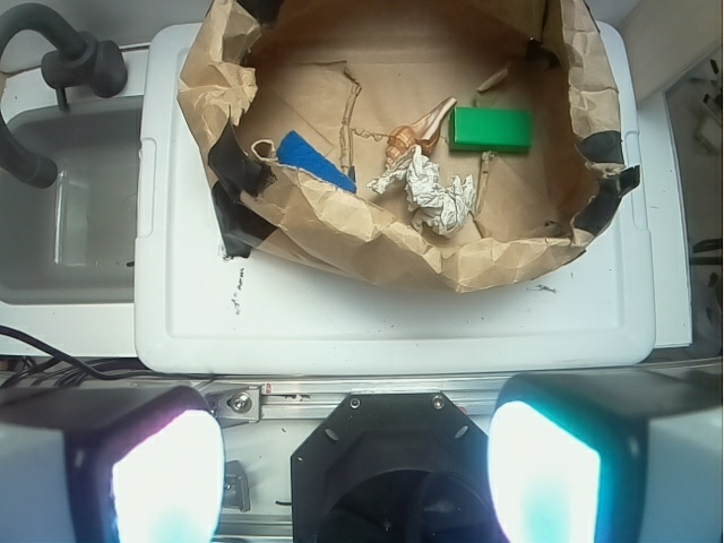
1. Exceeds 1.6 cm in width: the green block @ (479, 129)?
yes
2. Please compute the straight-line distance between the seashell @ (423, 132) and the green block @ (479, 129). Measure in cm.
4.3 cm
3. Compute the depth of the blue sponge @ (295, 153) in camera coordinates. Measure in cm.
27.7 cm
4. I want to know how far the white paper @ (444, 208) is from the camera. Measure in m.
0.260 m
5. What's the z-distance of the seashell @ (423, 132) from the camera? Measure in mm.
284 mm
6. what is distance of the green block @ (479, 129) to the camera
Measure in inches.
11.2 in
